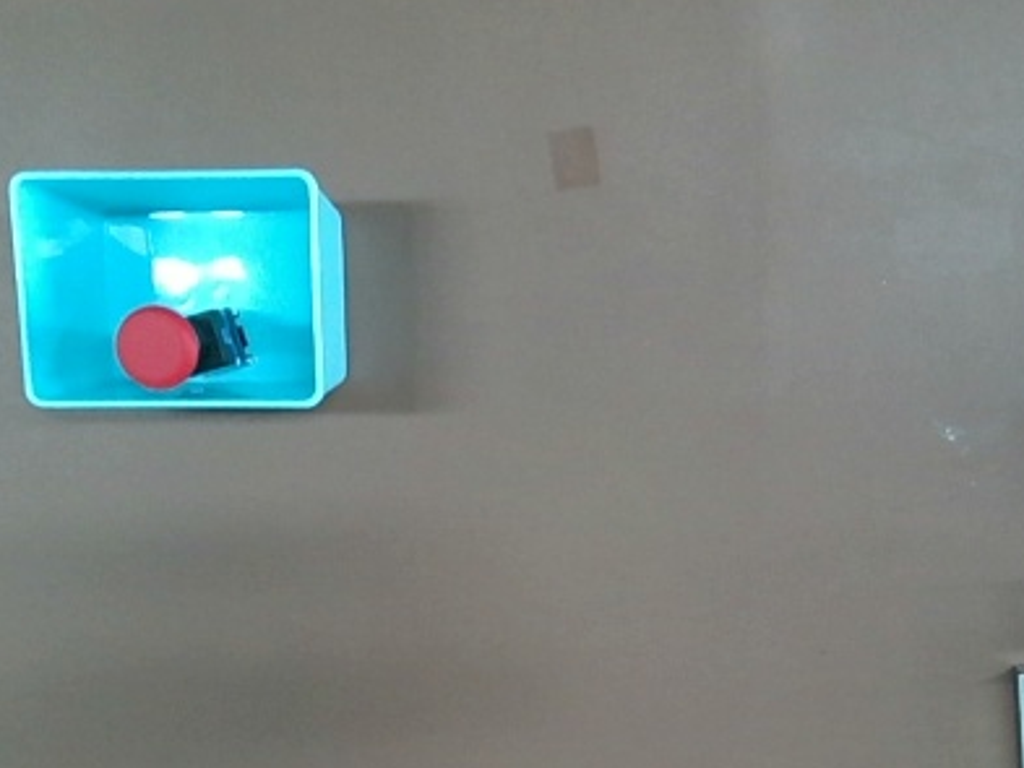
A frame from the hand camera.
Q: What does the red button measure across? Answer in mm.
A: 37 mm.
